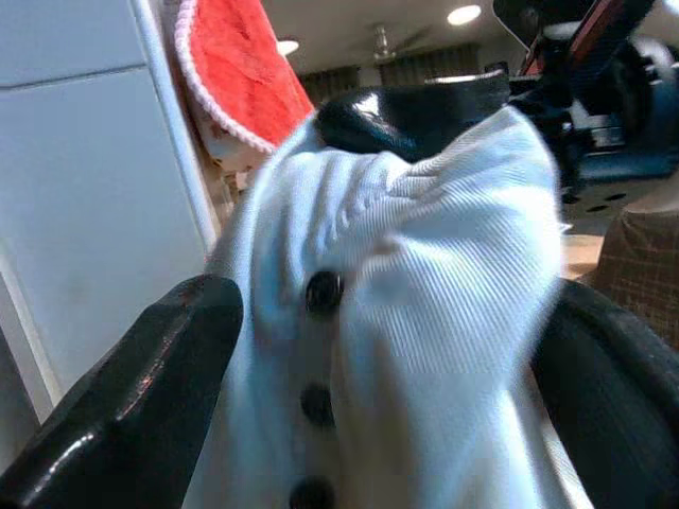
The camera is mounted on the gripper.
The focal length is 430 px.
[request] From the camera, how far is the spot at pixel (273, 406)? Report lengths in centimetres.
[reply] 9.6 cm.
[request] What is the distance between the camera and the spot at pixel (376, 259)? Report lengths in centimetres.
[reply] 8.4 cm.
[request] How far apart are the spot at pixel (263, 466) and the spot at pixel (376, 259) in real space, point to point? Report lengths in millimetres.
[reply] 51 mm.
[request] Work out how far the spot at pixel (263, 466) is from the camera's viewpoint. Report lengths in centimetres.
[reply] 9.3 cm.
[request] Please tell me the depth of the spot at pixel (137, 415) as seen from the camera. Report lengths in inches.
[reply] 2.5 in.
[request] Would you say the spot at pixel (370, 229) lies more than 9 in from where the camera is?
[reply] Nope.
